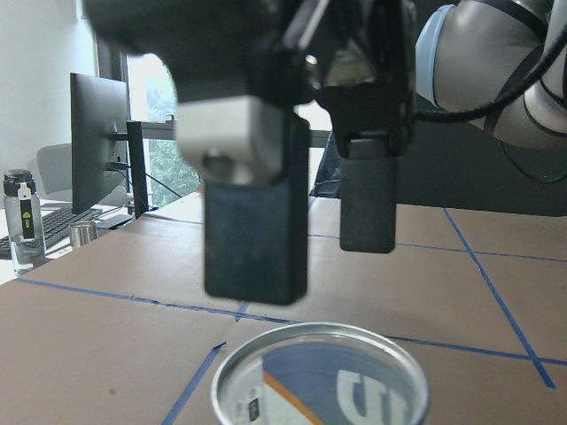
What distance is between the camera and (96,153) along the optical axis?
1038mm

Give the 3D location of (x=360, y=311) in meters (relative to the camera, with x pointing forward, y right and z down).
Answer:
(0.633, 0.117, 0.148)

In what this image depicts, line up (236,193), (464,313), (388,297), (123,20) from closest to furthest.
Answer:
1. (123,20)
2. (236,193)
3. (464,313)
4. (388,297)

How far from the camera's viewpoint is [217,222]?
4.94 inches

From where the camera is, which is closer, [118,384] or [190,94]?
[190,94]

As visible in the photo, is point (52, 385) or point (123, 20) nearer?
point (123, 20)

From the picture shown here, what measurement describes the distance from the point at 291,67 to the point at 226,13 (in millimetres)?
25

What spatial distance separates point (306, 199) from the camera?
0.413 feet

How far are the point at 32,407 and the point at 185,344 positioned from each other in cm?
17.6

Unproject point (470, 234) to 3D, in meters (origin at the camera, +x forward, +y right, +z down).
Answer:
(1.032, 0.468, 0.048)

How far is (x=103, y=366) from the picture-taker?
19.03 inches

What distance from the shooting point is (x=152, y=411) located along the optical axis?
1.369ft

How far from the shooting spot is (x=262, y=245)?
12.1 cm

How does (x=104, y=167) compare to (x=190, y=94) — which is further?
(x=104, y=167)

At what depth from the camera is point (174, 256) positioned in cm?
82.6

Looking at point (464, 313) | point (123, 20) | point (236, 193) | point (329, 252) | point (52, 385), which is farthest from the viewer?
point (329, 252)

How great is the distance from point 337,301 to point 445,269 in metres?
0.275

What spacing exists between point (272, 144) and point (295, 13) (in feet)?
0.113

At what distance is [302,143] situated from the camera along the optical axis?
0.123 metres

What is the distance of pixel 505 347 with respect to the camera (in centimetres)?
55.0

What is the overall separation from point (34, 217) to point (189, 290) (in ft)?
1.547

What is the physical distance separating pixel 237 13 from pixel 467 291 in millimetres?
724

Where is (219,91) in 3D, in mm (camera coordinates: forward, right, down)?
(102, -16, -31)
